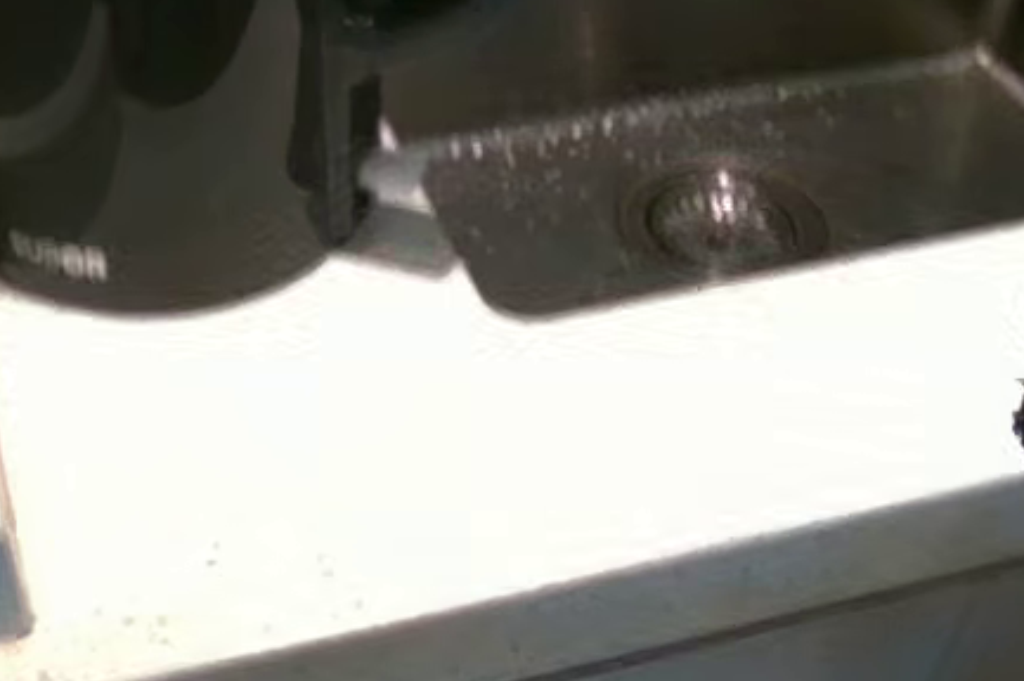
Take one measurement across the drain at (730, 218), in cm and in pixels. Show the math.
Physical size ~ 11.0 cm
Edge pixels: (627, 229), (816, 210)
Size in the image = sqrt((816 - 627)**2 + (229 - 210)**2) = 190 px
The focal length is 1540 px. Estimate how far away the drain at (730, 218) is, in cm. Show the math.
Distance = focal length * physical size / size in the image = 1540 * 11.0 / 190 = 89.2 cm
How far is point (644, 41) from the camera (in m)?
0.882
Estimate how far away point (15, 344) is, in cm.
47.1
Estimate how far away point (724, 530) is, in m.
0.417
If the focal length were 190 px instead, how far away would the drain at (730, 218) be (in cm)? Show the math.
Distance = focal length * physical size / size in the image = 190 * 11.0 / 190 = 11.0 cm
